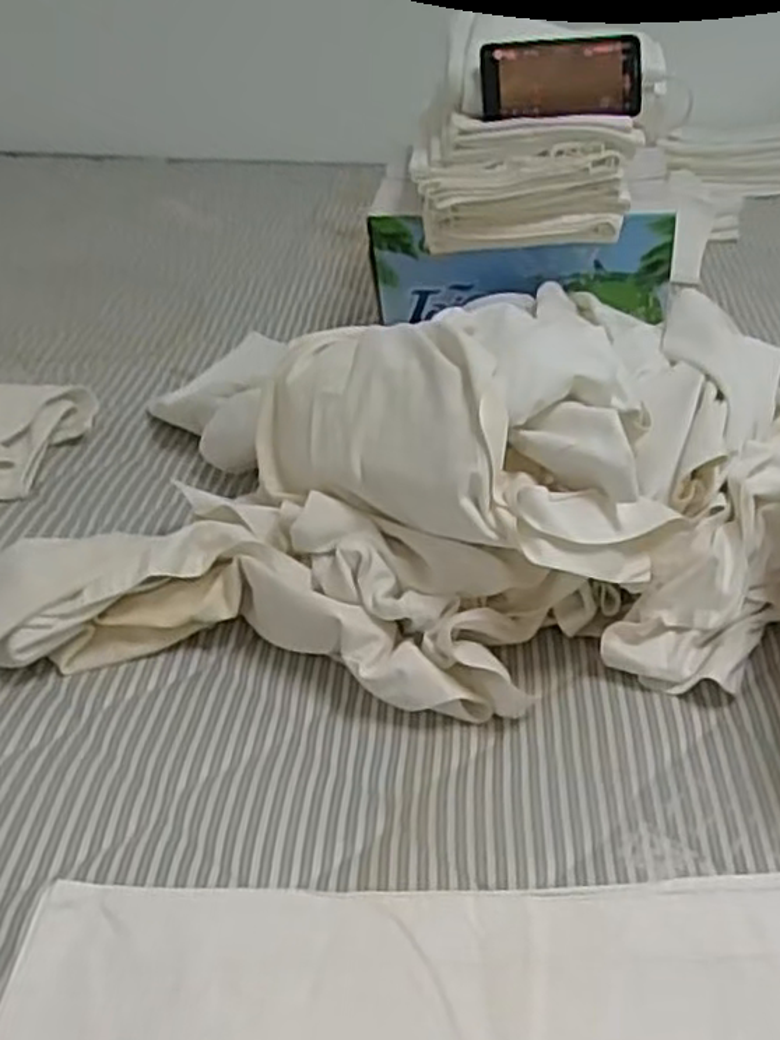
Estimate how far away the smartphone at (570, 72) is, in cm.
90.7
